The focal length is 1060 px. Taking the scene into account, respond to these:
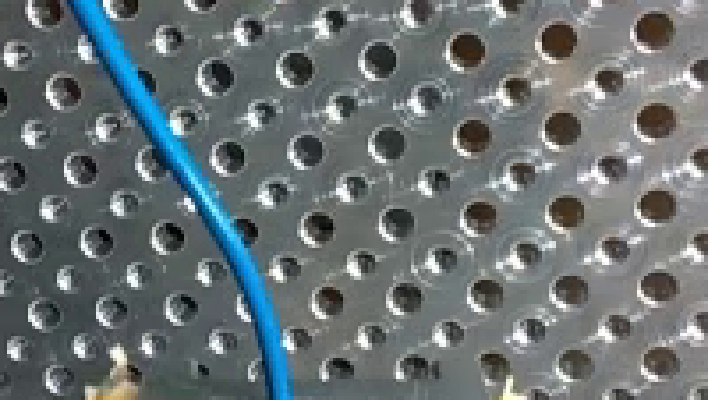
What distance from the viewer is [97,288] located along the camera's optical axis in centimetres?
28.2

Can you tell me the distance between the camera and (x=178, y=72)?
26.0 centimetres

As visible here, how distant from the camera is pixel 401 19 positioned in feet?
0.81

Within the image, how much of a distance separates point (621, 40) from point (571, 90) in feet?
0.05

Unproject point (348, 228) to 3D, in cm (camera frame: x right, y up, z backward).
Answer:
(-0.1, -0.7, -26.5)

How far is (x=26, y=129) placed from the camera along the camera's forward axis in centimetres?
27.1

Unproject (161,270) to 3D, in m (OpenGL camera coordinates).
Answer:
(-0.051, -0.019, -0.277)

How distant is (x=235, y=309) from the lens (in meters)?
0.28

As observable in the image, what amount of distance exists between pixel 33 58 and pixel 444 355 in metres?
0.13

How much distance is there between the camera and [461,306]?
0.873 feet

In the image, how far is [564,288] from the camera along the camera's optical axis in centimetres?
26.4

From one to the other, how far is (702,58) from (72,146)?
0.15 meters

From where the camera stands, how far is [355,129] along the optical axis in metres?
0.26

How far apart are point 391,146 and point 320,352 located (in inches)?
2.28

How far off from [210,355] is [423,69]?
96mm

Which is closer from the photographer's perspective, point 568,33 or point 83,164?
point 568,33

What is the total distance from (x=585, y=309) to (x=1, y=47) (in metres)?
0.16

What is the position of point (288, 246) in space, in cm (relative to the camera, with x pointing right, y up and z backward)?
(-1.7, -1.2, -26.9)

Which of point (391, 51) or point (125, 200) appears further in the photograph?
point (125, 200)

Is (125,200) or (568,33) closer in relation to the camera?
(568,33)

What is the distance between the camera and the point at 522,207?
25.6 cm
